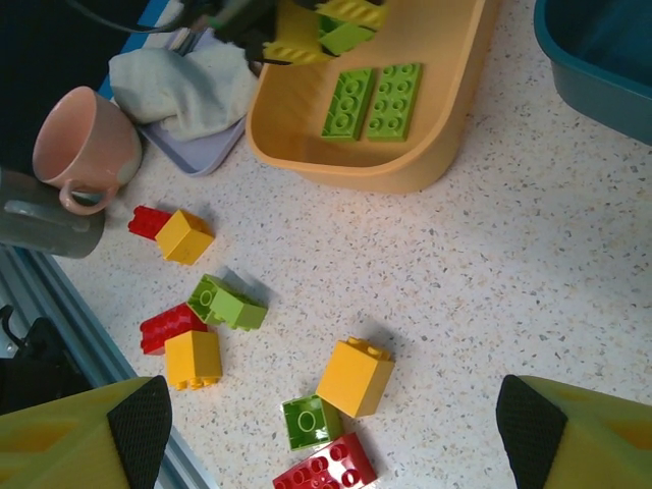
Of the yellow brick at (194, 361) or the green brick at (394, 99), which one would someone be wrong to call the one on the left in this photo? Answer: the green brick
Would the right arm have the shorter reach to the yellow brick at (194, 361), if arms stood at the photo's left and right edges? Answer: no
